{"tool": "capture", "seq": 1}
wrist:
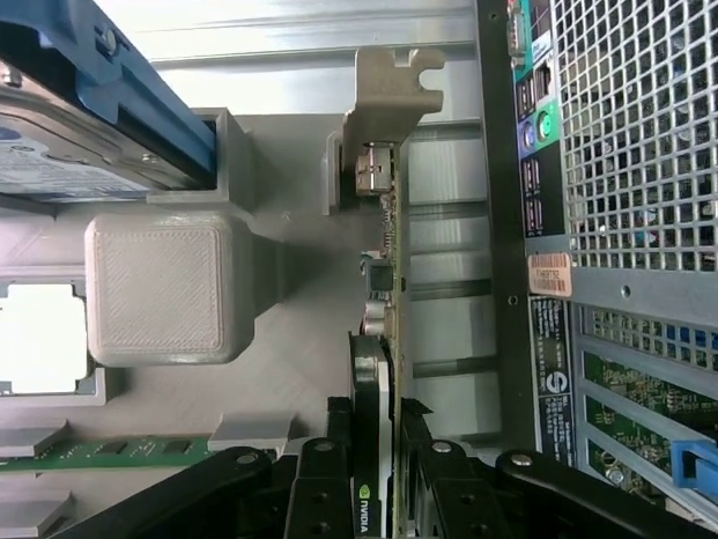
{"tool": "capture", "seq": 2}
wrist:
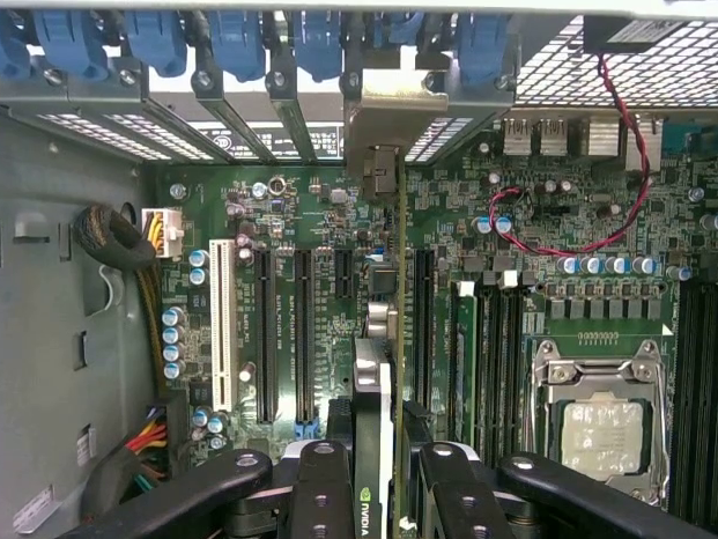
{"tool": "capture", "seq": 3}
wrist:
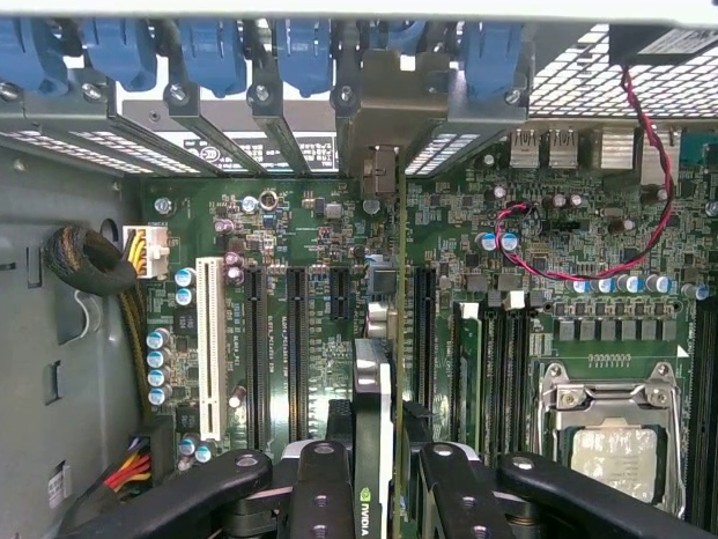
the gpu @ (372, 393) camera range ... 0.131 metres
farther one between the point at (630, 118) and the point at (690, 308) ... the point at (690, 308)
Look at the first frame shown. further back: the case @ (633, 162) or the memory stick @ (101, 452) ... the memory stick
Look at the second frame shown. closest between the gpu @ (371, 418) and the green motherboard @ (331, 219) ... the gpu
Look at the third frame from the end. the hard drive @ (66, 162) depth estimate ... 0.133 metres
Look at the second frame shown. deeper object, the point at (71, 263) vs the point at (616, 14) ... the point at (71, 263)
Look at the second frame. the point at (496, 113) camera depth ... 0.135 metres
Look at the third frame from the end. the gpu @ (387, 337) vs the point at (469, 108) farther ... the point at (469, 108)
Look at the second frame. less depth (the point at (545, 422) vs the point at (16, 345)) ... the point at (16, 345)
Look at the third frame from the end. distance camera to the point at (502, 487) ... 0.096 metres
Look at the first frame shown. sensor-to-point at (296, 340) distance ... 0.223 metres
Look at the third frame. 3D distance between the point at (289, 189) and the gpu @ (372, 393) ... 0.121 metres
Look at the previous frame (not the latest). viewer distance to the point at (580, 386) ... 0.240 metres
